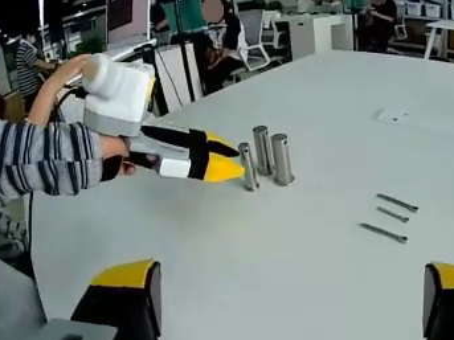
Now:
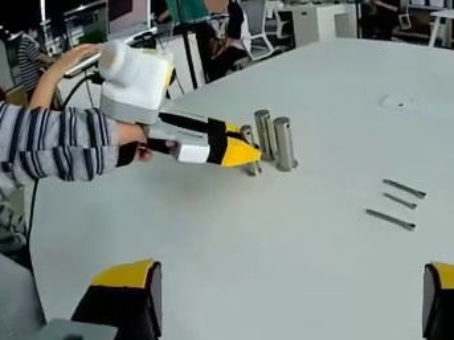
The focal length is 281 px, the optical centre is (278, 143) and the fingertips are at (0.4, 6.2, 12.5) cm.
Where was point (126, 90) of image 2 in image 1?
[109, 103]
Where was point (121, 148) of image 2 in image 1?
[104, 162]
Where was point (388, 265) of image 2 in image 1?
[381, 277]
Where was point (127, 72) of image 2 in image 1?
[110, 85]
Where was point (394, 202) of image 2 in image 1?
[387, 216]
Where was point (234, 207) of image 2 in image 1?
[230, 221]
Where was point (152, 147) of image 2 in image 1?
[135, 161]
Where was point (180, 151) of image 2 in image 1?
[161, 165]
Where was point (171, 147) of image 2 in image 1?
[153, 161]
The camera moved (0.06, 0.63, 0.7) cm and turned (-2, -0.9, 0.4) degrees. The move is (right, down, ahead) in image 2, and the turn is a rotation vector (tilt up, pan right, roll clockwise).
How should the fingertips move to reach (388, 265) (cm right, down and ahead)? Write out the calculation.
Match in image 1: (381, 277)
Lens distortion: too large to triangulate
Estimated depth: about 20.6 cm
Right of the camera: about 9.2 cm
Down from the camera: about 10.2 cm
From the fingertips = (right, down, depth) - fingertips = (9.2, 10.2, 20.6) - (0.4, 6.2, 12.5) = (8.8, 4.0, 8.1) cm
Between the fingers? no
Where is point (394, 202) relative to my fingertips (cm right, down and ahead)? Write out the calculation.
Match in image 1: (387, 216)
Lens distortion: too large to triangulate
Estimated depth: about 26.8 cm
Right of the camera: about 12.0 cm
Down from the camera: about 6.2 cm
From the fingertips = (right, down, depth) - fingertips = (12.0, 6.2, 26.8) - (0.4, 6.2, 12.5) = (11.6, 0.0, 14.3) cm
Between the fingers? no
